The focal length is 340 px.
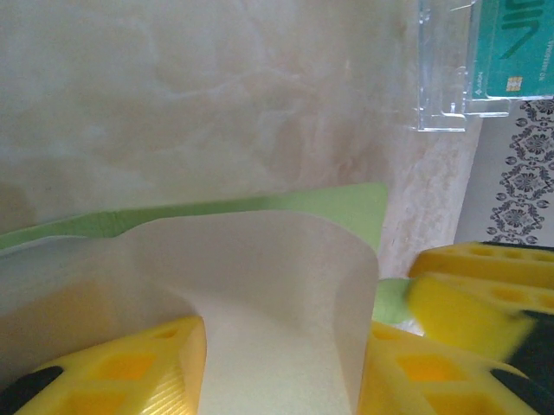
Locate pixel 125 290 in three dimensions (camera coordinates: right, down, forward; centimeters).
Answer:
(-3.8, 2.1, 8.8)

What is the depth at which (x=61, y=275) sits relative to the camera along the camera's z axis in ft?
0.242

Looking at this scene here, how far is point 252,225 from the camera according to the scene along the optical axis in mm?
126

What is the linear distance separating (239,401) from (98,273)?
0.095 metres

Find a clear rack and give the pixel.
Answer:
(441, 86)

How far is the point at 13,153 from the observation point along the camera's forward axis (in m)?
0.063

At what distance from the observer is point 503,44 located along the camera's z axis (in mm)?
226

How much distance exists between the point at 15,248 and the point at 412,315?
130 millimetres

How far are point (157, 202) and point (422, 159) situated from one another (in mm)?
254

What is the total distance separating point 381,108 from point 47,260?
0.177 metres

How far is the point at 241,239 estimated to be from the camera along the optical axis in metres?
0.123

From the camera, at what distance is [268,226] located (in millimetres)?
134

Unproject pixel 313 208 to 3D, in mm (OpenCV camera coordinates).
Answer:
(20, -1, 158)

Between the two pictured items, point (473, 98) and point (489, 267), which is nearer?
point (489, 267)

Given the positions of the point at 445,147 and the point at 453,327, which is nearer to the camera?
the point at 453,327

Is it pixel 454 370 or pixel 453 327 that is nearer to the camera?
pixel 454 370

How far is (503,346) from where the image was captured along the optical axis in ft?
0.323

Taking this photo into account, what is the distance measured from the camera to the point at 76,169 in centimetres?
7.3
